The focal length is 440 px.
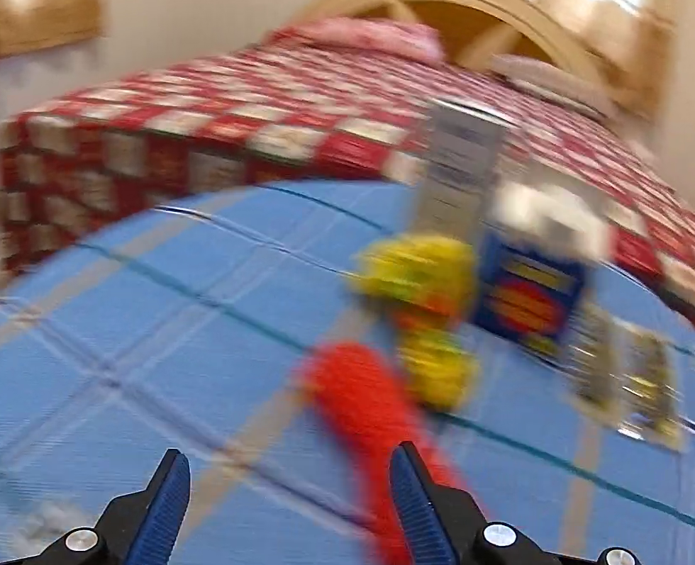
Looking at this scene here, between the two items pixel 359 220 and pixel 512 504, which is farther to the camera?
pixel 359 220

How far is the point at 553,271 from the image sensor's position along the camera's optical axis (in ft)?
0.799

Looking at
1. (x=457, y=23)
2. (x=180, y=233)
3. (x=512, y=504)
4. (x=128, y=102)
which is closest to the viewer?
(x=512, y=504)

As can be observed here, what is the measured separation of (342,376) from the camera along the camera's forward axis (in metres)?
0.198

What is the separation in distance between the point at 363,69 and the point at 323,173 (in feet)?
3.149

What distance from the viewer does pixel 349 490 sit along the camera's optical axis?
0.170 meters

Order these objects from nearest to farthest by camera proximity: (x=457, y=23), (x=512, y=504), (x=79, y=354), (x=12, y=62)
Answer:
(x=512, y=504) < (x=79, y=354) < (x=12, y=62) < (x=457, y=23)

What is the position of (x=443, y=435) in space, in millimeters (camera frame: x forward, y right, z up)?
(203, 49, -74)

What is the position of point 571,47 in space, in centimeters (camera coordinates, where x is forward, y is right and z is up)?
(185.2, 121.5, 126.6)

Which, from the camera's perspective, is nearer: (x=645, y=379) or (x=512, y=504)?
(x=512, y=504)

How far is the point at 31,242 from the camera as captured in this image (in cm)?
88.9

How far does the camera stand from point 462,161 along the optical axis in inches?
10.32

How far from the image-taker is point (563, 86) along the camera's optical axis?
1.754 metres

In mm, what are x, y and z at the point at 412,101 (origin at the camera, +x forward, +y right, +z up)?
(948, 159, 421)

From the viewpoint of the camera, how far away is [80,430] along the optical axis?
0.534 feet

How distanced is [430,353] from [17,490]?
204 millimetres

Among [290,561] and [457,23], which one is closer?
[290,561]

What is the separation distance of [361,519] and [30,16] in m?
2.058

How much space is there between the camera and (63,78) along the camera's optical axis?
1.571 metres

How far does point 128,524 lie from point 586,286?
260 mm

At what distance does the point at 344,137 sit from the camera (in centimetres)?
58.9

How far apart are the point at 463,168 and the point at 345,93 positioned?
2.399ft

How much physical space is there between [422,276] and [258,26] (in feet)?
8.971
